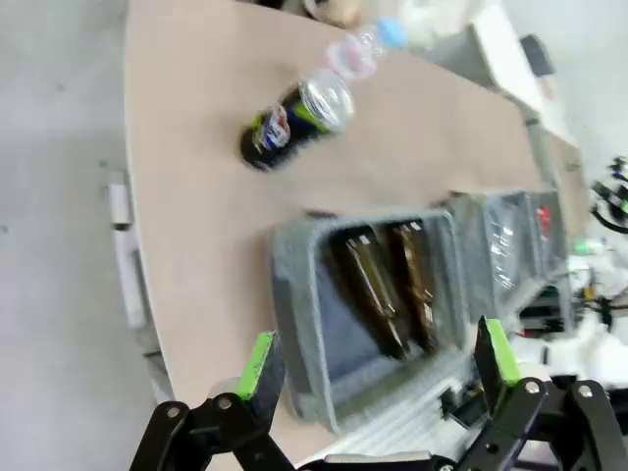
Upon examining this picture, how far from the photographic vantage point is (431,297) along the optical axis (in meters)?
0.483

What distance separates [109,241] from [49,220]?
0.714 ft

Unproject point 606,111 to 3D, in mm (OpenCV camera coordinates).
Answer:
(2715, -1201, 2326)

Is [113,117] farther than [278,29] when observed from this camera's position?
Yes

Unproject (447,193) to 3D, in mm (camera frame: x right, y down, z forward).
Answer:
(254, -89, 640)

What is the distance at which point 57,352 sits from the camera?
0.841 metres

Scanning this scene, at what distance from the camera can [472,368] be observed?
2.866 feet

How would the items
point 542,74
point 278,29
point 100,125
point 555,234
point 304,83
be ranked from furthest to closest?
point 542,74 → point 100,125 → point 555,234 → point 278,29 → point 304,83

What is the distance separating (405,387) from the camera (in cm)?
40.4

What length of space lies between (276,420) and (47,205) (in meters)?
1.004

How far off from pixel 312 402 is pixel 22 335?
3.230 ft

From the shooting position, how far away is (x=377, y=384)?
42.5 cm

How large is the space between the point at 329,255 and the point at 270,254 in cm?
8.9

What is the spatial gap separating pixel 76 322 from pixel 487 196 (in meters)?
1.118

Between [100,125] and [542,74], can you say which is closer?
[100,125]

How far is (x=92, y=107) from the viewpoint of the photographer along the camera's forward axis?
1.012m

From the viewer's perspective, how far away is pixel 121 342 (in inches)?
38.11

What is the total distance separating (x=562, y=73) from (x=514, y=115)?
2675mm

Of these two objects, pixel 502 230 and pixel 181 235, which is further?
pixel 502 230

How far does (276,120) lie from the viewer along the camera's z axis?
33.3cm

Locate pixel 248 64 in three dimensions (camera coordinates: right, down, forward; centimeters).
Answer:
(-8.3, -22.3, 40.7)

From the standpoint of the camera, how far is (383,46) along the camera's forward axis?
333mm

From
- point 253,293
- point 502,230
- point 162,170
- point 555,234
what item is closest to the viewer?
point 162,170
